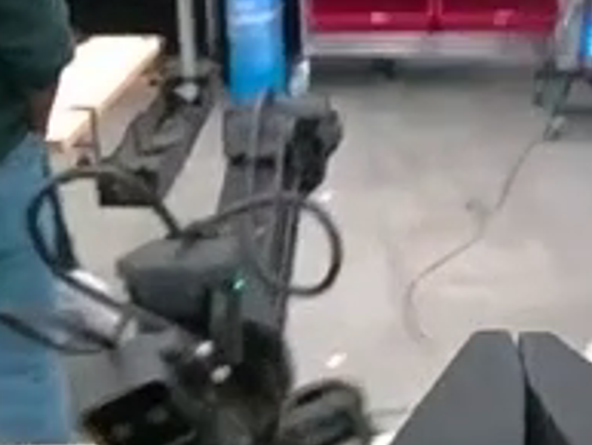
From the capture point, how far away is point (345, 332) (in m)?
3.031

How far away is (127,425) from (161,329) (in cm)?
4.6

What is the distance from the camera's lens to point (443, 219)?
374.9cm

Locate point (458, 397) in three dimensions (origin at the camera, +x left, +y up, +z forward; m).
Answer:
(-0.014, -0.015, 0.086)

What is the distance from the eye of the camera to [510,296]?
124.63 inches

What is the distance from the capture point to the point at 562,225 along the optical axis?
3.640 m

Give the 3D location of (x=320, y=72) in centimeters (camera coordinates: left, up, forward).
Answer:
(-14.9, 82.2, 546.4)

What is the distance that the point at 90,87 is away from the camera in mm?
2393

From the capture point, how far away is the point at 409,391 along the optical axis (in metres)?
2.731

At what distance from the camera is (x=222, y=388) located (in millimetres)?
503

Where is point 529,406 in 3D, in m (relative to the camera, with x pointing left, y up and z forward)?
(-0.020, -0.016, 0.085)

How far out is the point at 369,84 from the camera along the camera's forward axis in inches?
211.05

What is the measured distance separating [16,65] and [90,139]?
0.776 metres

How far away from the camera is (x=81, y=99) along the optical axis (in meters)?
2.283
